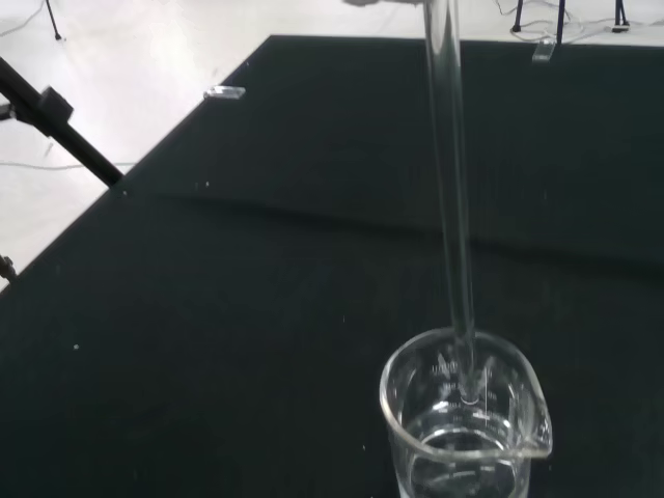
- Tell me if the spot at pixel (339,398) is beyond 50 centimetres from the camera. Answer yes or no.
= No
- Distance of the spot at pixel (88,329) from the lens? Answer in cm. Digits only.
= 47.4
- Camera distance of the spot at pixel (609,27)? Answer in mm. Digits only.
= 2260
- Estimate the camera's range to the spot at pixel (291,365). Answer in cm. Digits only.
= 42.0
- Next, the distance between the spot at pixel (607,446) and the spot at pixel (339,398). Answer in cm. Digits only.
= 15.3
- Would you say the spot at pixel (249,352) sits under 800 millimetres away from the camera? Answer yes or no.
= Yes
